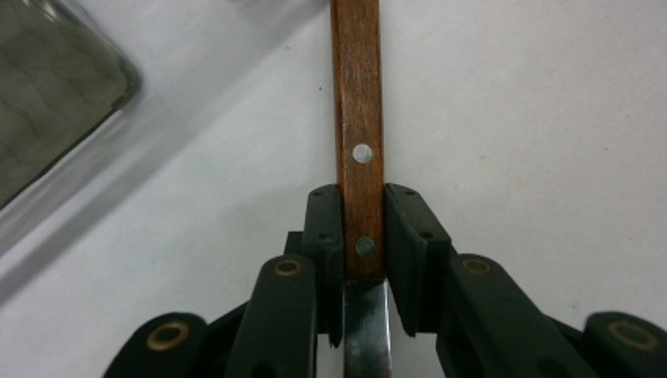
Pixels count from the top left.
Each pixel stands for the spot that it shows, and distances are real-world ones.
what is distance between the spot at 222,180 and the spot at 372,46 6.4 centimeters.
I want to know how far the spot at 414,133 is from the camera. 11.6 centimeters.
What's the front-to-back distance from the spot at 348,134 to the spot at 222,180, relative to the camera? 2.6 centimeters.
Can you tell if the spot at 294,233 is more than 5.1 centimeters away from the camera? Yes.
Please compare the spot at 486,178 and the spot at 372,46 and say which is nearer to the camera. The spot at 372,46.
From the viewpoint of this shot, is the spot at 169,123 under 6.4 centimeters away? No.
